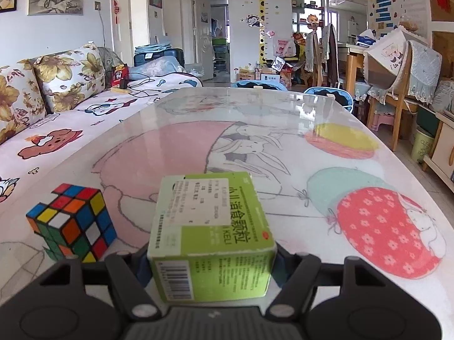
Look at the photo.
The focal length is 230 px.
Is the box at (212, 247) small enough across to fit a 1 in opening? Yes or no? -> no
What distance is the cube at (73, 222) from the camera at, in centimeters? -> about 13.6 cm
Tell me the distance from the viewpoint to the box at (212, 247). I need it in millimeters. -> about 106 mm
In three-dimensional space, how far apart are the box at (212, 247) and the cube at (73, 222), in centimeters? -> about 9.9 cm
